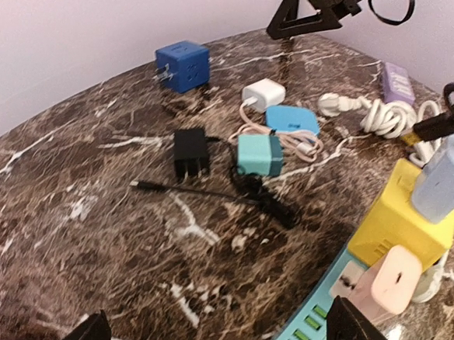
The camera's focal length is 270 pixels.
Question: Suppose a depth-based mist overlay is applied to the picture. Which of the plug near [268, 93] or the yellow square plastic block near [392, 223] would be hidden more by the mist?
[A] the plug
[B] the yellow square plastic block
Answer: A

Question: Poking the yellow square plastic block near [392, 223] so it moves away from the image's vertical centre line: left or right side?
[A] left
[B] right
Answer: A

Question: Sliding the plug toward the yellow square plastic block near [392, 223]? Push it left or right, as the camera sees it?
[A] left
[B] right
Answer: B

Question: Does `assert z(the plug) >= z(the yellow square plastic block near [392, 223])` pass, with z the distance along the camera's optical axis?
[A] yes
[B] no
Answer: A

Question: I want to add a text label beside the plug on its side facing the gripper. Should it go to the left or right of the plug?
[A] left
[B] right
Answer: A

